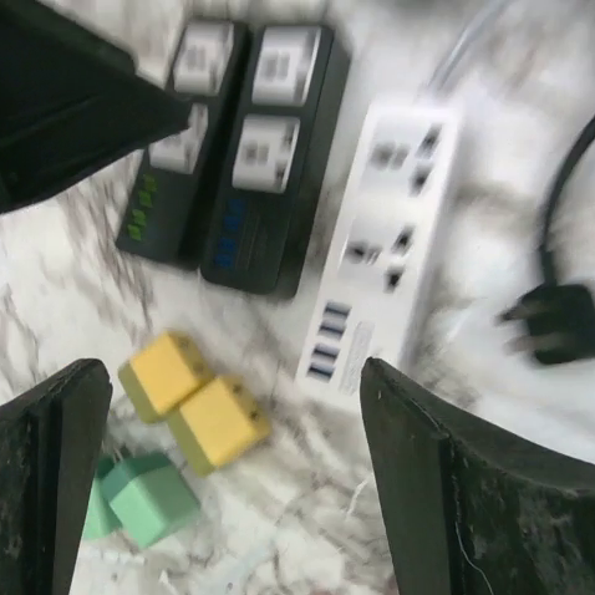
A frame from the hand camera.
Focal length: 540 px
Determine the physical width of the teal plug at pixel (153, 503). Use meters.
around 0.044 meters
